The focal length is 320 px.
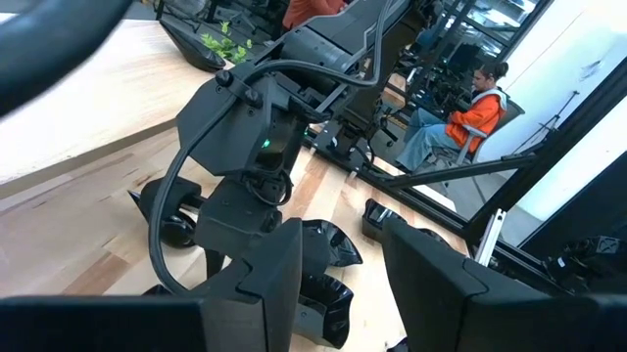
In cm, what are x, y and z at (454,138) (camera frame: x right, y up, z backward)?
(111.2, 33.1, -254.1)

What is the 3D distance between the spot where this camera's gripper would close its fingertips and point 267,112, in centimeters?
13.0

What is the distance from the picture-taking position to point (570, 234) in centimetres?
234.7

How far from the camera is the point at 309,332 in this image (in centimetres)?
34.2

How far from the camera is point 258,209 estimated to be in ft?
0.820

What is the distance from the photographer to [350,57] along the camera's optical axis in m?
0.255

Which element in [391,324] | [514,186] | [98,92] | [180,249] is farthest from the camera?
[514,186]

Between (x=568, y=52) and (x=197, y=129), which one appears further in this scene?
(x=568, y=52)

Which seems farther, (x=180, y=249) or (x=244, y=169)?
(x=180, y=249)

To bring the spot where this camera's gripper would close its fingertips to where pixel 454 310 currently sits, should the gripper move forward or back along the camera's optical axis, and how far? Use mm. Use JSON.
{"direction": "back", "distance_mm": 47}

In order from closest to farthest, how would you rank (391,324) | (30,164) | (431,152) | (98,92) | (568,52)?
(30,164), (98,92), (391,324), (431,152), (568,52)

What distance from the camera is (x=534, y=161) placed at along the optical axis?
0.625 metres

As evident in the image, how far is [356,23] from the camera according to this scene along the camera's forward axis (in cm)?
28.0

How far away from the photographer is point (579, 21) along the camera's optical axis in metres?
3.367

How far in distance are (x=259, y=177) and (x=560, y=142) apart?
0.620m

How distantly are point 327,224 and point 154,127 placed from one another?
0.284 m

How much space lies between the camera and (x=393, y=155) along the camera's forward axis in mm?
3201

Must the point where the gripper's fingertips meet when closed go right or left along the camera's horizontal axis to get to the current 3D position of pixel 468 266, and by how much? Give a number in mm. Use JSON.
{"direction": "right", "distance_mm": 24}

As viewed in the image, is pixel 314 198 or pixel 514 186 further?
pixel 514 186

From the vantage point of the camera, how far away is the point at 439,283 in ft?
0.222

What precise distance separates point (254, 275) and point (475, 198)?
3719 millimetres

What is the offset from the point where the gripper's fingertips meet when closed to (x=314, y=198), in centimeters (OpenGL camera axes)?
(-1.1, -1.5, -47.0)

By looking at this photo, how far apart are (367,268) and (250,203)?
0.972 ft

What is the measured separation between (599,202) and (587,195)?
0.475 ft

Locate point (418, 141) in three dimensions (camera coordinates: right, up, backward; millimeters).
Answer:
(891, 330, -2739)

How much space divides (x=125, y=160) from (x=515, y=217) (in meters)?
3.781

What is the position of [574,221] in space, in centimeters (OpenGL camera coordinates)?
(197.0, -32.0, -238.8)
